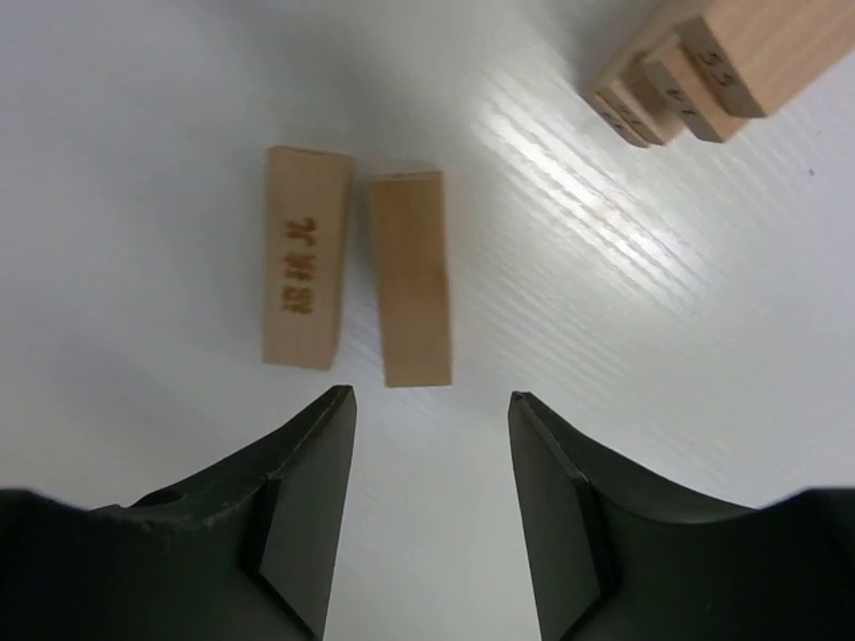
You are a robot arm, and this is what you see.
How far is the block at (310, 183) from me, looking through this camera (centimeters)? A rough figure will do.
The camera sees the block at (310, 183) at a depth of 16 cm.
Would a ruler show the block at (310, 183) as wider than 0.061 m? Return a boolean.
false
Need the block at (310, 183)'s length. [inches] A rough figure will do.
Measured end to end, the block at (310, 183) is approximately 3 in.
